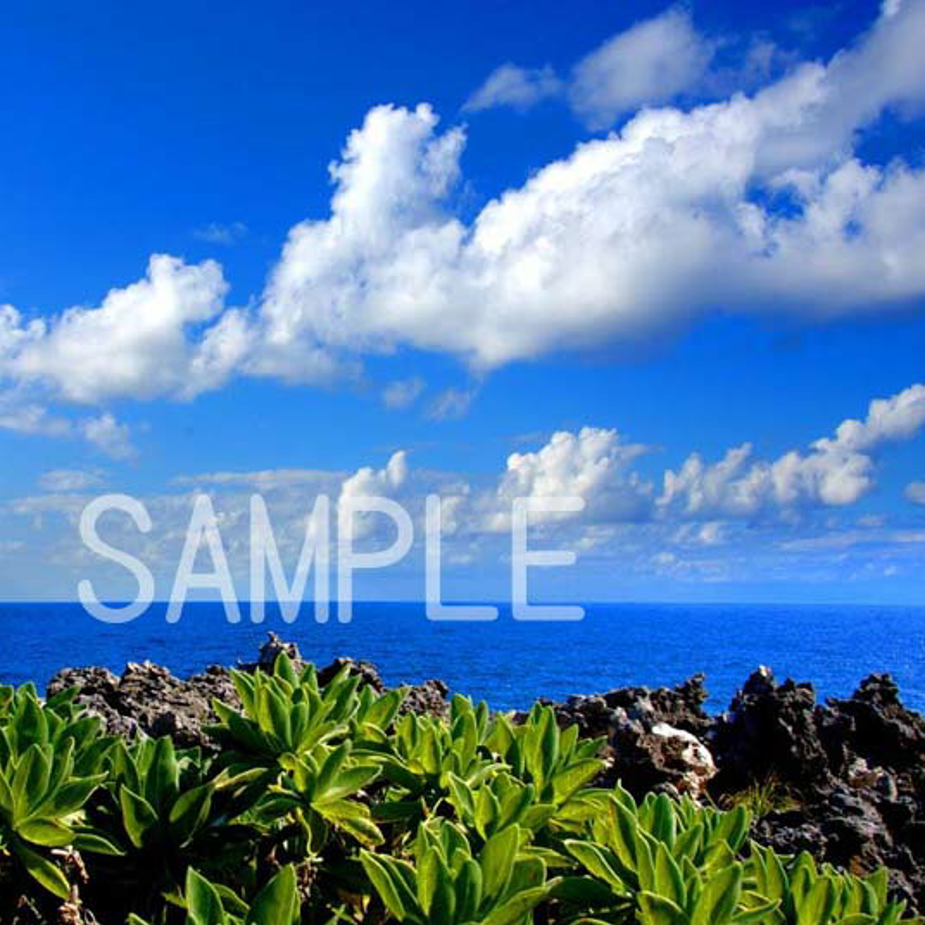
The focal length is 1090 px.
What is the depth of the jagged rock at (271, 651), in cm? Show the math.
Endpoints: (260, 644), (300, 664)
Real size ~ 23.4 cm
Size in the image = sqrt((300 - 260)**2 + (664 - 644)**2) = 45 px
Distance from the camera = focal length * real size / size in the image = 1090 * 23.4 / 45 = 566.8 cm
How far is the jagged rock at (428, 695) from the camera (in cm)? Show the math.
Endpoints: (404, 697), (450, 697)
Real size ~ 24.3 cm
Size in the image = 450 - 404 = 46 px
Distance from the camera = focal length * real size / size in the image = 1090 * 24.3 / 46 = 575.8 cm
